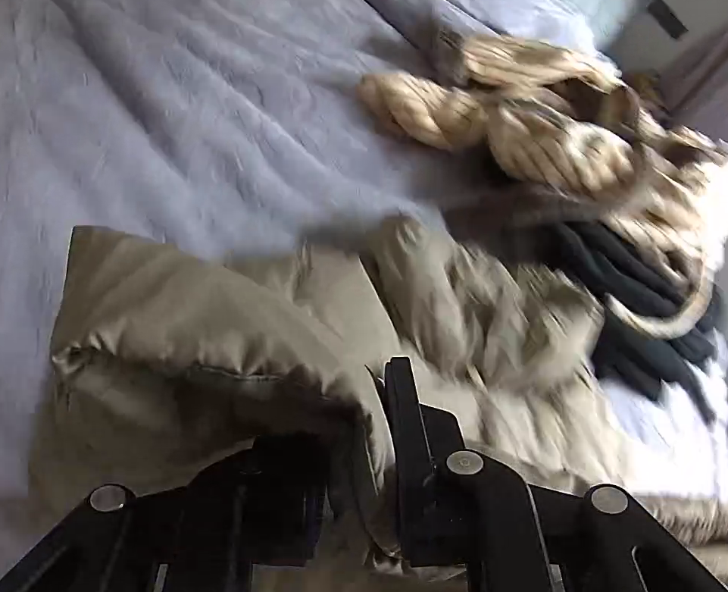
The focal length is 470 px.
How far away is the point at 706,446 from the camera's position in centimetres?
59.9

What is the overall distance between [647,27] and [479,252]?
155.3 centimetres

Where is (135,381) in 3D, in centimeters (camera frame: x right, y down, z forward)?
(-5.5, 2.2, 10.4)

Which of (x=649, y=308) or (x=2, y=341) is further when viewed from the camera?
(x=649, y=308)

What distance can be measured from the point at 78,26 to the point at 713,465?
3.599ft

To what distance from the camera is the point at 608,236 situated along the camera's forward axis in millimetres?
517

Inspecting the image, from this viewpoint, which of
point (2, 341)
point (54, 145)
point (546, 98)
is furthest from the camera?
point (546, 98)

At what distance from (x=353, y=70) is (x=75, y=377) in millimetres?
580

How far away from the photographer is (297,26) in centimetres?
57.3

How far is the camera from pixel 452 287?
401mm

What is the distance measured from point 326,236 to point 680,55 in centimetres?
182.3

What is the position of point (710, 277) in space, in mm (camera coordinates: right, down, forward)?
(541, -14, 589)

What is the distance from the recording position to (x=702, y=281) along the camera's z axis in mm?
577

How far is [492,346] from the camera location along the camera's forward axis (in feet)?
1.308

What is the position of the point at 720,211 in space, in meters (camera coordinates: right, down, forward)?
(0.553, -0.113, 0.566)

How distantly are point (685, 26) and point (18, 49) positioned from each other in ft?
6.563

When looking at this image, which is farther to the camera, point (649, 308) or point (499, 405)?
point (649, 308)

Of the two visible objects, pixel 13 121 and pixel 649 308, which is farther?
pixel 649 308

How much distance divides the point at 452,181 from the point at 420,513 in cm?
51.0

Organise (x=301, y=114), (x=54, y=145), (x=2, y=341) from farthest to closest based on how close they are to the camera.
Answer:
(x=301, y=114), (x=54, y=145), (x=2, y=341)

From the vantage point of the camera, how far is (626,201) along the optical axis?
488 millimetres

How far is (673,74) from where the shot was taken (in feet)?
4.653

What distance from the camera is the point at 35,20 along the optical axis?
363mm
